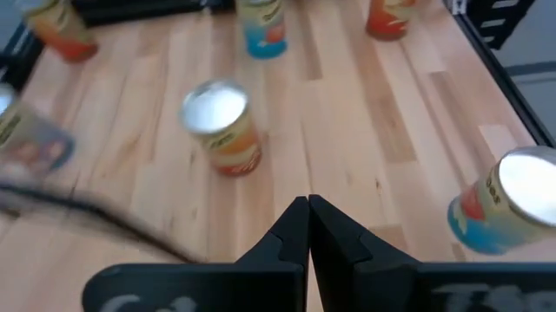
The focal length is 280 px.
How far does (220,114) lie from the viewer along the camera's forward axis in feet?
0.89

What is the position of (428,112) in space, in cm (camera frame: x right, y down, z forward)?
(19.4, -6.1, 36.6)

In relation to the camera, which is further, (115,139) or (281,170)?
(115,139)

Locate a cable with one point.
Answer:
(102, 212)

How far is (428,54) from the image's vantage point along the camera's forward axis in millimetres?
418

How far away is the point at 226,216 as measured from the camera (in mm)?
319

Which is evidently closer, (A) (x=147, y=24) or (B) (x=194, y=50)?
(B) (x=194, y=50)

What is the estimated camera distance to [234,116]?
0.889 ft

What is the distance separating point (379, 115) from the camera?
0.37 metres

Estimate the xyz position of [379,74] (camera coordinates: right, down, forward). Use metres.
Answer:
(0.143, -0.123, 0.407)

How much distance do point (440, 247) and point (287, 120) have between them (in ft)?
0.76

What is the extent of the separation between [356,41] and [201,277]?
18.71 inches

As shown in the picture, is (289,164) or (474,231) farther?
(289,164)

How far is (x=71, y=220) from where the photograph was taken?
0.932 ft

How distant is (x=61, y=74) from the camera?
469mm

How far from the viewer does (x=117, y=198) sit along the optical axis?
34.2 cm

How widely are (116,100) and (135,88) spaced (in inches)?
1.29

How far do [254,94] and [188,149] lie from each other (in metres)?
0.12
